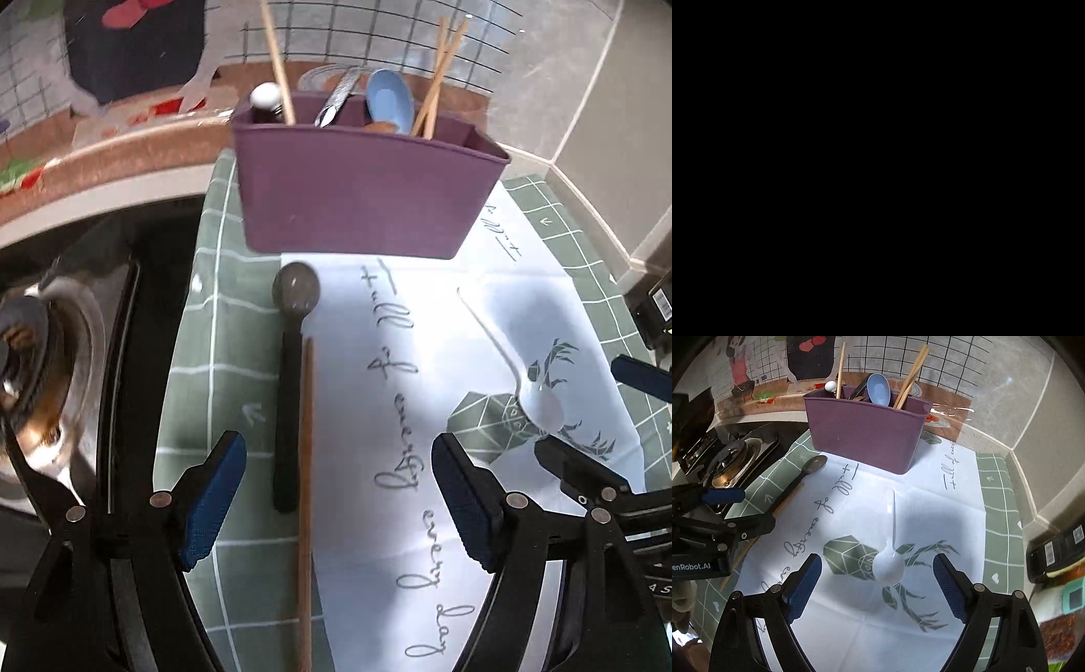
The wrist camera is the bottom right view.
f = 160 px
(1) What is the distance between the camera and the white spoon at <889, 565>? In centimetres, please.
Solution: 16.7 centimetres
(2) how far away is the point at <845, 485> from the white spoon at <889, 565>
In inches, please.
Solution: 4.9 inches
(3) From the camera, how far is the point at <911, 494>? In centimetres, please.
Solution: 22.5 centimetres
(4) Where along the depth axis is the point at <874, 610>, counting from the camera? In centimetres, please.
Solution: 14.1 centimetres
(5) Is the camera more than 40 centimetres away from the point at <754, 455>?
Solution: Nope
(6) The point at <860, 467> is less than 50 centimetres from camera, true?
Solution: Yep
